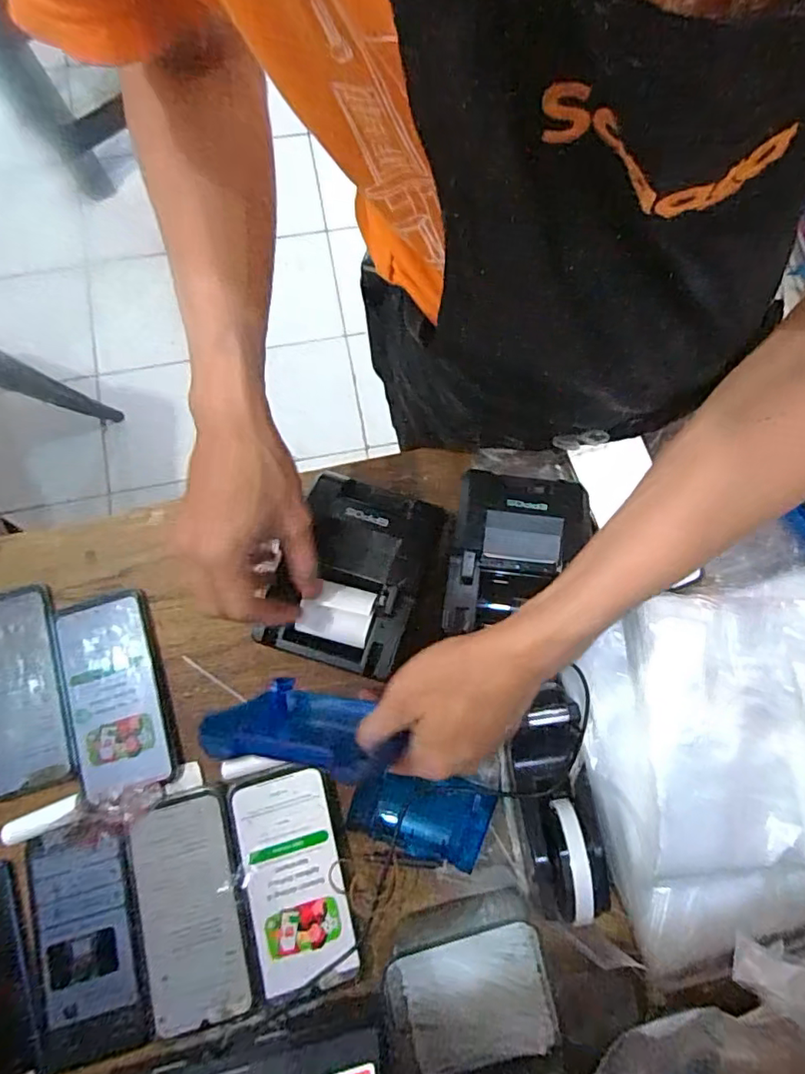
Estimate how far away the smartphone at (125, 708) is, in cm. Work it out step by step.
Opposite edges: (95, 599), (132, 788)
Physical size across the view ~ 16.3 cm
Apparent size = sqrt((132 - 95)**2 + (788 - 599)**2) = 193 px
Focal length ~ 560 px
Distance from the camera = focal length * physical size / apparent size = 560 * 16.3 / 193 = 47.3 cm
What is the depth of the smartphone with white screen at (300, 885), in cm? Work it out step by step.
Opposite edges: (280, 768), (324, 989)
Physical size across the view ~ 18.1 cm
Apparent size = sqrt((324 - 280)**2 + (989 - 768)**2) = 225 px
Distance from the camera = focal length * physical size / apparent size = 560 * 18.1 / 225 = 45.0 cm
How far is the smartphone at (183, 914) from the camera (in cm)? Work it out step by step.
Opposite edges: (170, 800), (206, 1026)
Physical size across the view ~ 17.9 cm
Apparent size = sqrt((206 - 170)**2 + (1026 - 800)**2) = 229 px
Distance from the camera = focal length * physical size / apparent size = 560 * 17.9 / 229 = 43.8 cm
